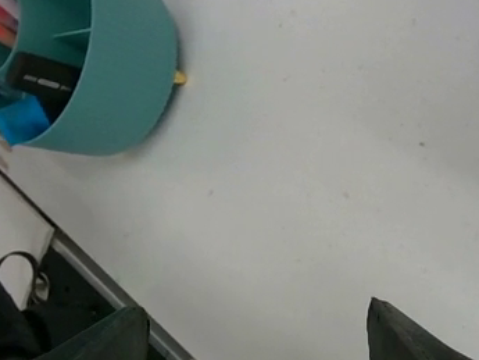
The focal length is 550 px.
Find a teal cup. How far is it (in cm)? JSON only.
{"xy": [121, 46], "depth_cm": 36.3}
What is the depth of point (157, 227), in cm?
44.5
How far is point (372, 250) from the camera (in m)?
0.337
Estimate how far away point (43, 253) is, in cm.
53.3
